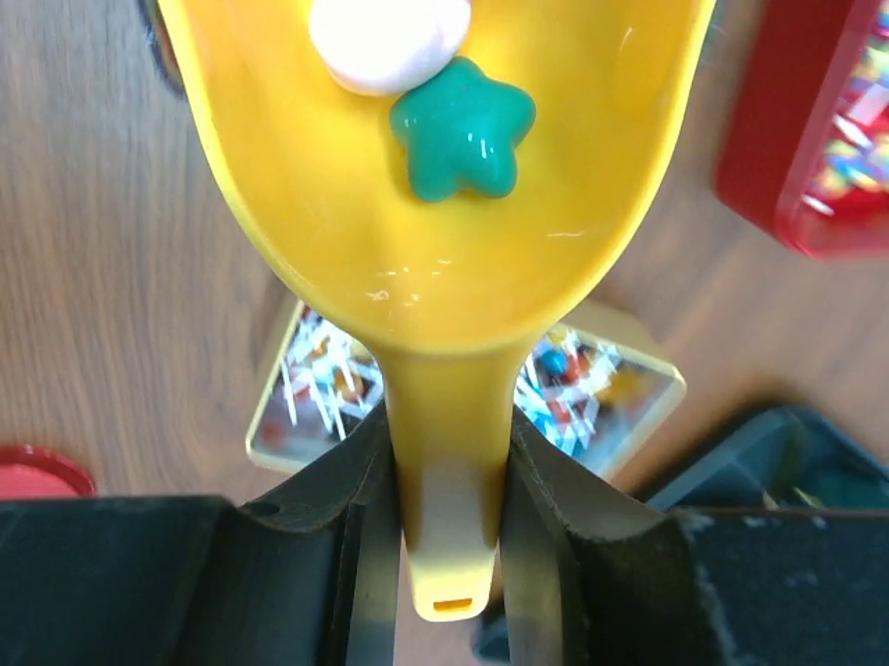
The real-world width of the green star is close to 2.0 cm.
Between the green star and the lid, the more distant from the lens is the lid.
